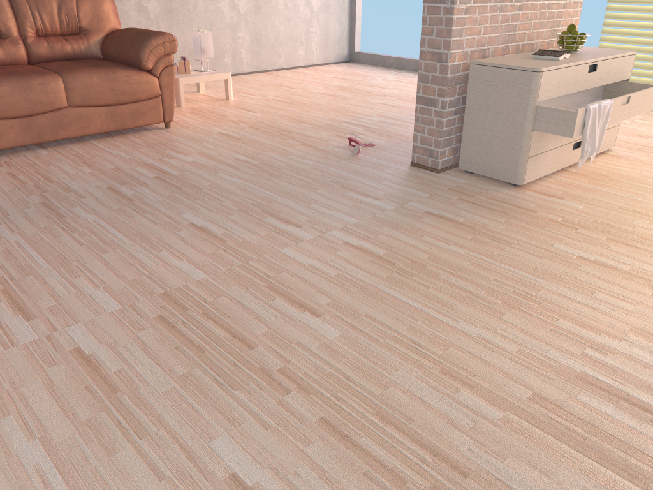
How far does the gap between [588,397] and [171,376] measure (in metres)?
1.13

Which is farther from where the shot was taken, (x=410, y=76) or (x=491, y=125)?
(x=410, y=76)

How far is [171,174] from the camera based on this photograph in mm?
3160

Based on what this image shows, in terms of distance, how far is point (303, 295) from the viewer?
198 cm

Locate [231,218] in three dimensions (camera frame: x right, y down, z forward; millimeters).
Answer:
(-434, -121, 2594)

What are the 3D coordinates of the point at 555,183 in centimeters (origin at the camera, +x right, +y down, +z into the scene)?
(125, -33, 308)

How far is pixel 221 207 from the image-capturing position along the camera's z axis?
2.72 meters

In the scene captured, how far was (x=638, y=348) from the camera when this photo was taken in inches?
67.3

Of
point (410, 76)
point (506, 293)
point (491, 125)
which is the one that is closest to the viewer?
point (506, 293)

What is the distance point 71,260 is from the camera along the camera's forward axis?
7.22 feet

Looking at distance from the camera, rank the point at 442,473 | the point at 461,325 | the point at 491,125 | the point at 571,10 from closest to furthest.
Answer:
1. the point at 442,473
2. the point at 461,325
3. the point at 491,125
4. the point at 571,10

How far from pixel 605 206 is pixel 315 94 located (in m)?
3.20

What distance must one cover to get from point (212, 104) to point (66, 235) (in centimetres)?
272

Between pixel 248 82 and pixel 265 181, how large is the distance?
3.19 meters

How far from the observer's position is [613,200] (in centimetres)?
285

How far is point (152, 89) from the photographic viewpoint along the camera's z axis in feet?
12.8

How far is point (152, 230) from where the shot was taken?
8.10 feet

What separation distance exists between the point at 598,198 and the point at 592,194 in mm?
65

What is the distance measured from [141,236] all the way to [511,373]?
5.23 feet

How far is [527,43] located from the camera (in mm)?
3421

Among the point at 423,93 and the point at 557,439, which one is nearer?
the point at 557,439

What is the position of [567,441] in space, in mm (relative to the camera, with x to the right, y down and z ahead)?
(580, 473, 1360)

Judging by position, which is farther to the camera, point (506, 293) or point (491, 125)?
point (491, 125)
